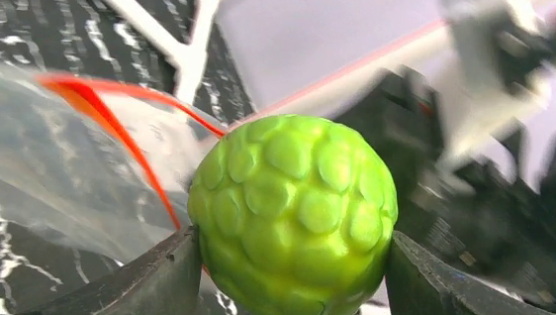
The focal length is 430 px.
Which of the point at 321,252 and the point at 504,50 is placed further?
the point at 504,50

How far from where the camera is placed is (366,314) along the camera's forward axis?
520mm

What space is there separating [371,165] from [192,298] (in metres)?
0.07

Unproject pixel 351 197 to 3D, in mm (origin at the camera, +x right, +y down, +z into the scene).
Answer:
(22, 12, 127)

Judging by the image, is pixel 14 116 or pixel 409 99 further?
pixel 14 116

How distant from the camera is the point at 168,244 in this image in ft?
0.41

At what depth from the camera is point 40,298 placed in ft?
1.24

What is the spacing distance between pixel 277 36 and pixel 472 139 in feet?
2.23

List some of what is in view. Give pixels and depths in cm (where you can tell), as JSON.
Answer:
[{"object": "light green bumpy vegetable", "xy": [293, 220], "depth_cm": 12.4}, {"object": "clear zip-top bag", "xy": [7, 165]}]

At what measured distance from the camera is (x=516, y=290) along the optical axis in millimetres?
208

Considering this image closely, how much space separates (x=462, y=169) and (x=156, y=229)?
397mm

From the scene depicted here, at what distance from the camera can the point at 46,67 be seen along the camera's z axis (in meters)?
0.47

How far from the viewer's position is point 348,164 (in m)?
0.13

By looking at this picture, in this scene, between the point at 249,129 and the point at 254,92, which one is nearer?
the point at 249,129

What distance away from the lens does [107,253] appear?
1.470ft

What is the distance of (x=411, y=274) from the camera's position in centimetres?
11.0

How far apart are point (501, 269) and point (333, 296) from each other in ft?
0.41

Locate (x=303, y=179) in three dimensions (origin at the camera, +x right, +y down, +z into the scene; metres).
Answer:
(0.008, 0.007, 0.127)
